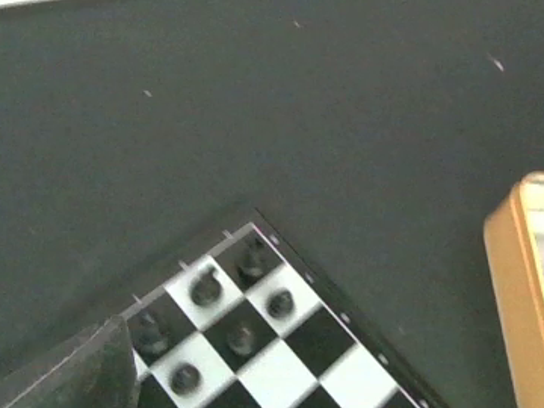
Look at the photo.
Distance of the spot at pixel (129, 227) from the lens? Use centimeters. 37.8 cm from the camera.
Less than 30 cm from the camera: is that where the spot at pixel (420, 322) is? No
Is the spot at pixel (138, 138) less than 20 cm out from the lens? No
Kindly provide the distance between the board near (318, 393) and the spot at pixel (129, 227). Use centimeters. Just about 15.1 cm.
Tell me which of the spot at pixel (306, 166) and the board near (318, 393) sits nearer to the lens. Going with the board near (318, 393).
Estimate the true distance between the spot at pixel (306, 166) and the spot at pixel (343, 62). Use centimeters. Roughly 10.5 cm.
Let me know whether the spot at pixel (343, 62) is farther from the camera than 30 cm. Yes
